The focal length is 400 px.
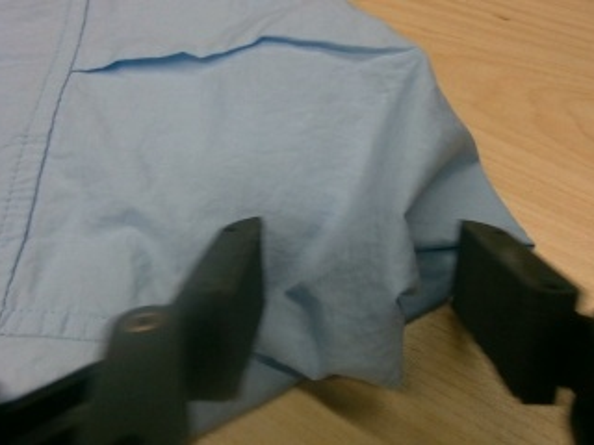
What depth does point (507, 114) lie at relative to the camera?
139 millimetres

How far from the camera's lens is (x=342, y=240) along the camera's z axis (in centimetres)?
9.2

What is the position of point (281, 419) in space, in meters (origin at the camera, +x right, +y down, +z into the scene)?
(-0.004, 0.052, 0.106)

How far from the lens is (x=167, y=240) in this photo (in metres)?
0.123

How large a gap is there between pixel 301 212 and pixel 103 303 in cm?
6.3

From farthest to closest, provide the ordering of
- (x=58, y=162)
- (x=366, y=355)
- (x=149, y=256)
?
(x=58, y=162) > (x=149, y=256) > (x=366, y=355)

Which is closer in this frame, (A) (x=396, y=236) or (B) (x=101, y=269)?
(A) (x=396, y=236)

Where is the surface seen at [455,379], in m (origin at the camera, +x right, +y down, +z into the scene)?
(0.043, 0.042, 0.105)

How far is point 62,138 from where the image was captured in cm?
16.3

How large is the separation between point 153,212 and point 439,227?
0.283ft

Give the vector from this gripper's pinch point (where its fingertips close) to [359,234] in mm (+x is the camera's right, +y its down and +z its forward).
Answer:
(-2, -4, -20)

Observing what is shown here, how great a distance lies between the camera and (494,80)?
148mm

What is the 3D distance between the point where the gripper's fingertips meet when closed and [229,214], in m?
0.036

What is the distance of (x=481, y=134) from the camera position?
0.444ft

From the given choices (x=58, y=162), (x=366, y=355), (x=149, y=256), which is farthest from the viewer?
(x=58, y=162)

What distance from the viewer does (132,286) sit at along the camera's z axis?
118 mm

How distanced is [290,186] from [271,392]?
2.03 inches

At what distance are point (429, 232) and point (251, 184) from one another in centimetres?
5.1

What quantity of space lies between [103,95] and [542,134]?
17.0cm

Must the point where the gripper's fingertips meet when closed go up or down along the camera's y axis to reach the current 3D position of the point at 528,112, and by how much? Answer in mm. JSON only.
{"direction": "up", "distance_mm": 46}

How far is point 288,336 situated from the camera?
0.309 ft

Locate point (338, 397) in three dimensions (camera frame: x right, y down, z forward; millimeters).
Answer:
(10, 42, 97)

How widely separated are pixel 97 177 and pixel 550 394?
0.148 meters

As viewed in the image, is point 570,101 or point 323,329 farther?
point 570,101

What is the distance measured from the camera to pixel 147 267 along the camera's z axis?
0.401ft

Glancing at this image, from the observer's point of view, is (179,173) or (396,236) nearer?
(396,236)

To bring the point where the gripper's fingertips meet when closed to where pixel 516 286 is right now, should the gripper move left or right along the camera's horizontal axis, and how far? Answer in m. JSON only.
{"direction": "right", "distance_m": 0.022}
